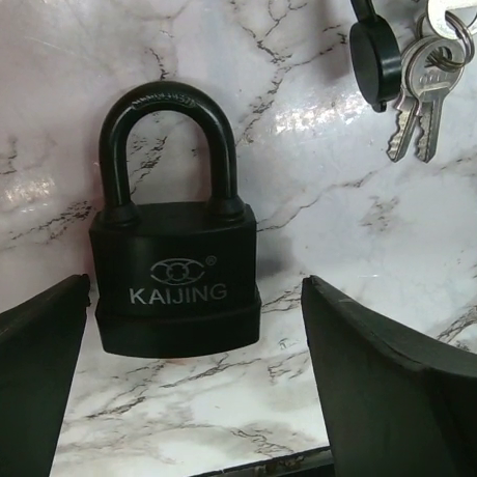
After mirroring the image left-to-right, which would appear higher, the key @ (452, 0) or the black metal padlock?
The key.
If a push sent the black metal padlock sliding toward the key @ (452, 0), which direction would it head from the camera's viewpoint, left or right?
Right.
To approach the key @ (452, 0), should a gripper at the image's centre head right or left in the picture?
Right.
